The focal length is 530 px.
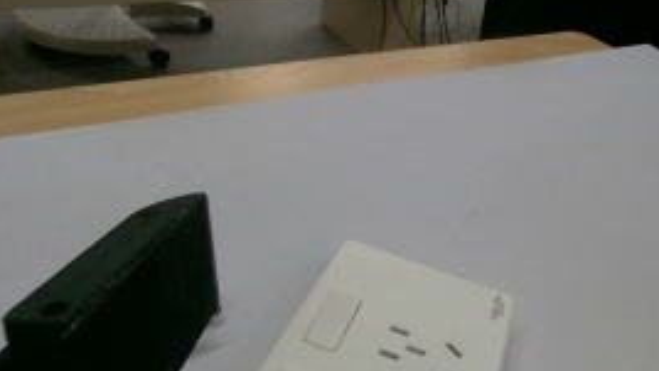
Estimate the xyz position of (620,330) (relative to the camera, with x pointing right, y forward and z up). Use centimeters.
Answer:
(14.6, 25.2, -7.3)

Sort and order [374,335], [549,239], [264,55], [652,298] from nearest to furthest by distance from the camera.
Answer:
[374,335] < [652,298] < [549,239] < [264,55]

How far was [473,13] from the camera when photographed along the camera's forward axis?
190.1 cm

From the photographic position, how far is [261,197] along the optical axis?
12.41 inches

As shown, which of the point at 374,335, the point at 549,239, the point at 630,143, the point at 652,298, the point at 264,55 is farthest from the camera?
the point at 264,55

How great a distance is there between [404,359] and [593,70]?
1.482ft

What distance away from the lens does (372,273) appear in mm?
240

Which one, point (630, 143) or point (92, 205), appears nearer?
point (92, 205)

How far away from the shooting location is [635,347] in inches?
9.59

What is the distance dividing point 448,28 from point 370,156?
1635mm

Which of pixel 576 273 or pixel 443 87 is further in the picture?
pixel 443 87

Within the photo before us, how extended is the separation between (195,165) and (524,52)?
0.413 meters

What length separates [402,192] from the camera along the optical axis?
1.084 feet

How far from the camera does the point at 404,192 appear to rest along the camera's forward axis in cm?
33.0

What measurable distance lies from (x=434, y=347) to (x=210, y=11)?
2.090 meters

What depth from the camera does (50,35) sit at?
158.1cm

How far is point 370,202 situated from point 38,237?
0.564 ft

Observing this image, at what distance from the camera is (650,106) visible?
0.470 meters

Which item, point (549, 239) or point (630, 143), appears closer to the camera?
point (549, 239)

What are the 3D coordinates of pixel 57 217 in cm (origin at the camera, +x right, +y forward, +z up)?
(-13.8, 29.0, -1.6)

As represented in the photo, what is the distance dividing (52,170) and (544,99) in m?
0.382

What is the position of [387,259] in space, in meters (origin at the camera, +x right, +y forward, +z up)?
(0.028, 0.249, -0.034)

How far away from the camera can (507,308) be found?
0.752 ft
